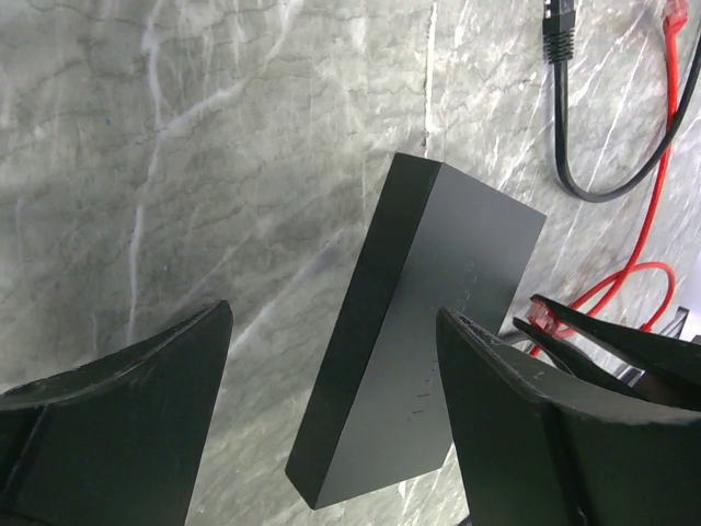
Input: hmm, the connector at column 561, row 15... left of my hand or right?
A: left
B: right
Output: B
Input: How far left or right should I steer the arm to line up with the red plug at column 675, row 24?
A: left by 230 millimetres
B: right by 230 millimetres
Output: B
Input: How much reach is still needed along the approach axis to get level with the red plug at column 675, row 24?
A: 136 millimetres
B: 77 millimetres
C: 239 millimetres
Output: C
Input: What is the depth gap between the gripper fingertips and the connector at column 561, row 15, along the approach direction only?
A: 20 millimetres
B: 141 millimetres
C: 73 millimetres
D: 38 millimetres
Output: B
